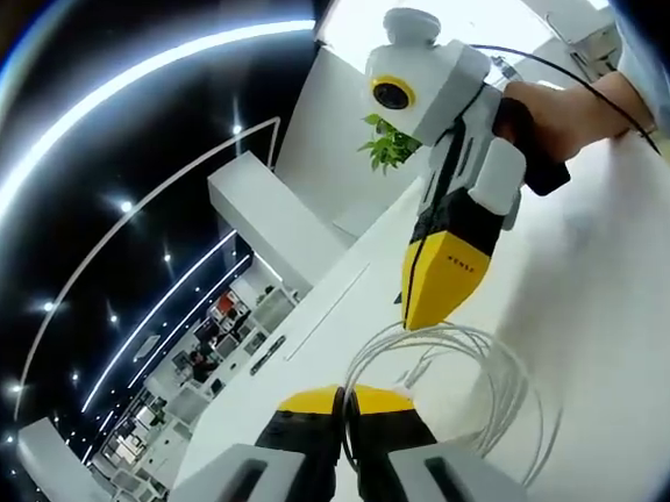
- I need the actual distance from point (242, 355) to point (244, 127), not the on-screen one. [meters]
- 2.7 m.
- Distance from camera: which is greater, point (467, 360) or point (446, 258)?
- Point (467, 360).
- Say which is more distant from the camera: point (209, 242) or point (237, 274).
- Point (237, 274).
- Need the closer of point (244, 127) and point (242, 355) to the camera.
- Point (242, 355).
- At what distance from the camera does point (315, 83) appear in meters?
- 2.5 m.
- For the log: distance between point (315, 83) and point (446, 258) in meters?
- 3.1 m.
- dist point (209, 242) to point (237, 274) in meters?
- 1.1 m.
